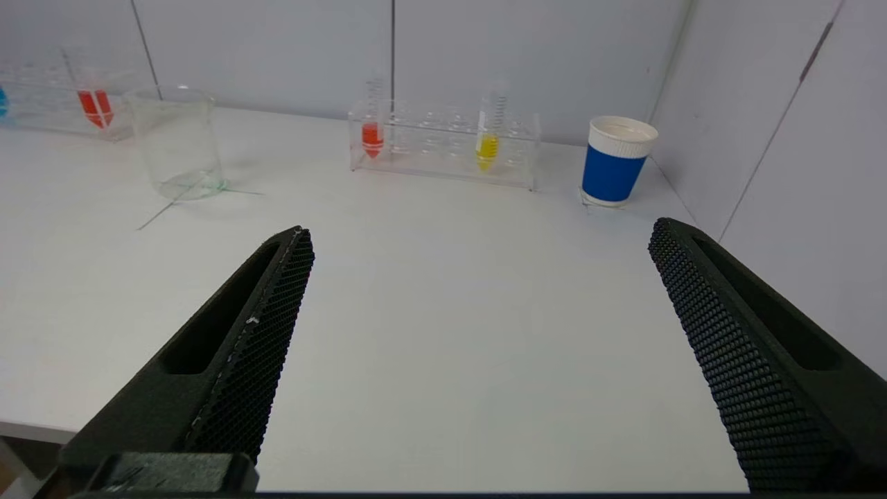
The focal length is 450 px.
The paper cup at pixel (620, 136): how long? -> Around 4.3 inches, longest side.
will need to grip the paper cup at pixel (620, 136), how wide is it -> 2.4 inches, roughly.
